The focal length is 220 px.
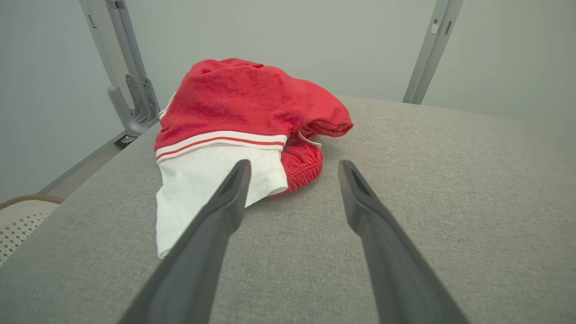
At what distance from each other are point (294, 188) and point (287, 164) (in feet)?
0.08

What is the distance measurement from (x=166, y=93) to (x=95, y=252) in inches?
32.99

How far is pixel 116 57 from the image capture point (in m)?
0.72

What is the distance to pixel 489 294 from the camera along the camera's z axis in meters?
0.16

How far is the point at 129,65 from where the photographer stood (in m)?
0.77

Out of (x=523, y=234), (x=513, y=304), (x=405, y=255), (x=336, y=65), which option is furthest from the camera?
(x=336, y=65)

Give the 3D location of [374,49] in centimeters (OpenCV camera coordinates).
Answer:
(26.3, -32.3, 66.2)

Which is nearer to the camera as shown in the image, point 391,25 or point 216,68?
point 216,68

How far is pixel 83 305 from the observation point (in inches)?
5.97

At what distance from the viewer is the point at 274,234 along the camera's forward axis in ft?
0.65

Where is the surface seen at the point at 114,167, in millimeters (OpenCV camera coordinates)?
(-218, 14, 271)

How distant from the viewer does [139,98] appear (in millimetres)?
830

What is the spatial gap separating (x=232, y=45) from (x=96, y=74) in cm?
43.3

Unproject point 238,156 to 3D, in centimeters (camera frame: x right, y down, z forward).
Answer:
(-4.8, 0.1, 21.5)

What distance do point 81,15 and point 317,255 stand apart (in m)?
0.88

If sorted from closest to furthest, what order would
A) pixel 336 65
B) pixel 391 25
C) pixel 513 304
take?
pixel 513 304, pixel 391 25, pixel 336 65

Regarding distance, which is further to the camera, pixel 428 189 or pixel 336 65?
pixel 336 65

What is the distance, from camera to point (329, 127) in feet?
0.78

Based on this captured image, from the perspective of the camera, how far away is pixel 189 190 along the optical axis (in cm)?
21.2

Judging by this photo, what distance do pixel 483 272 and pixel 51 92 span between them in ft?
3.01

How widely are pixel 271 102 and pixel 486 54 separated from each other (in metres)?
0.75

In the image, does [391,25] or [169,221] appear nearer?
[169,221]

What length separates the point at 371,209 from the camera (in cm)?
7.6
